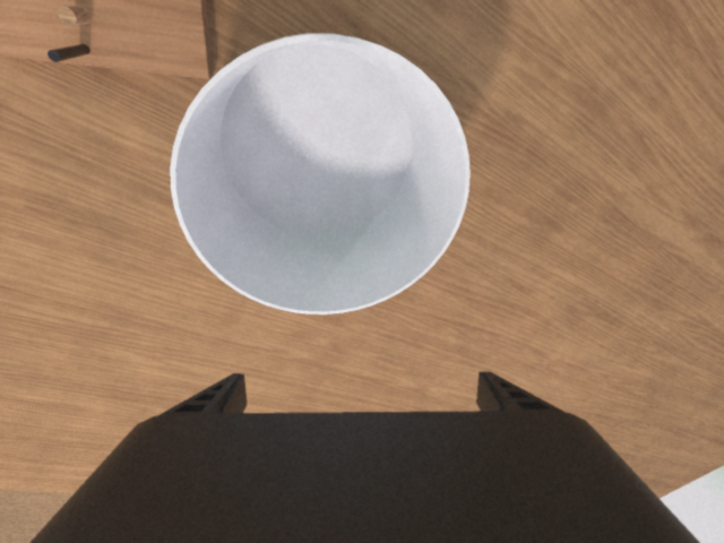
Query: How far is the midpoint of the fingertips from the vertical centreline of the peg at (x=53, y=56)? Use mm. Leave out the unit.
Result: 193
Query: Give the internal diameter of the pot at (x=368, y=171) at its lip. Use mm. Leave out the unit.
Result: 187
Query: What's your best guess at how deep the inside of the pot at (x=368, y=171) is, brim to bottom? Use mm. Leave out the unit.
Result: 104
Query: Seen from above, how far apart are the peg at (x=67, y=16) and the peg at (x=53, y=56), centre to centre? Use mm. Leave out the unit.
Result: 20
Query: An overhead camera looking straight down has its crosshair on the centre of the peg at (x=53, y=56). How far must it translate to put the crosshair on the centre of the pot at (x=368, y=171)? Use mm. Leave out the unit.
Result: 174
